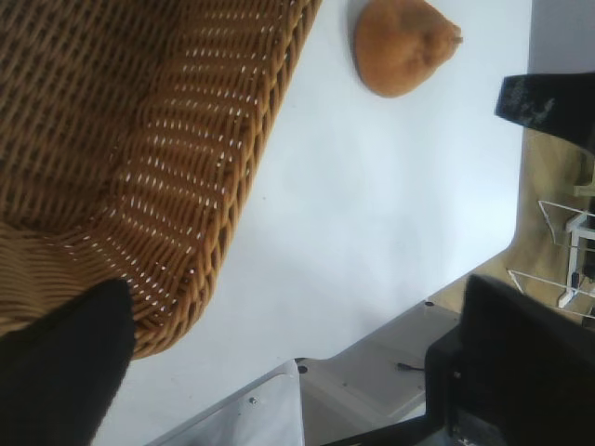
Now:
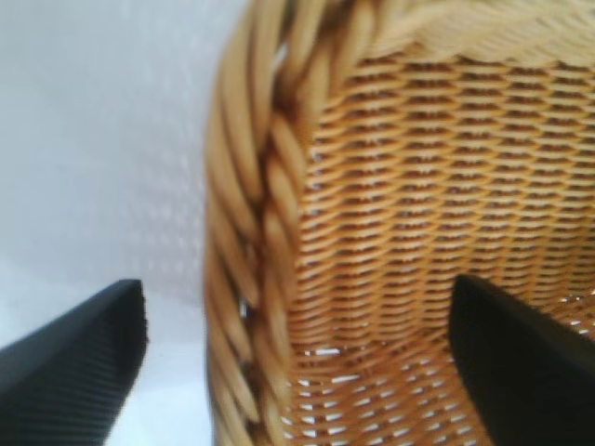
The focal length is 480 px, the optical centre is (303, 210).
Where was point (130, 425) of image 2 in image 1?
out of view
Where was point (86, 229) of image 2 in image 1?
out of view
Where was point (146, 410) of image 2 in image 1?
out of view
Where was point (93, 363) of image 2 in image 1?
on the gripper
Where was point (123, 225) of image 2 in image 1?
out of view
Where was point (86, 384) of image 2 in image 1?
on the gripper
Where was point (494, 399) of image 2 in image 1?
on the gripper
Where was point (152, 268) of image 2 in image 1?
out of view
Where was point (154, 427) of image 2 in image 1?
out of view
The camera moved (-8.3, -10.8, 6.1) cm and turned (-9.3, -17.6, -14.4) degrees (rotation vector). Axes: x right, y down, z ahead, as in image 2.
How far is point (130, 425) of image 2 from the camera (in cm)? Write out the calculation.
In image 1: out of view, so can't triangulate
Depth ≈ 19.8 cm
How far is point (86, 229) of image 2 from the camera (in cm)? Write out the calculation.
In image 1: out of view, so can't triangulate
Depth ≈ 15.5 cm
